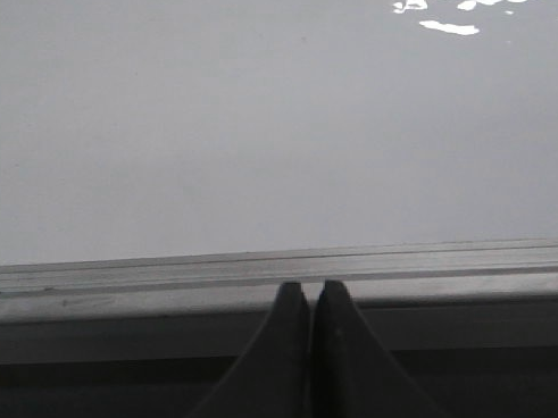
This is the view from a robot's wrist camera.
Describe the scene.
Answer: A plain, pale grey surface fills most of the view, with a few bright white patches near the top right. Metallic-looking horizontal strips run along its lower edge, with a dark area beneath. The dark tips of a gripper point up from the bottom of the picture.
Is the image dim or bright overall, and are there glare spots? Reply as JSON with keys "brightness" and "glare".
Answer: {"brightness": "dim", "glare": true}
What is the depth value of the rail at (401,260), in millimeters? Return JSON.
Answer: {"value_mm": 196}
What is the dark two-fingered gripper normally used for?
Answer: Grasping and holding objects
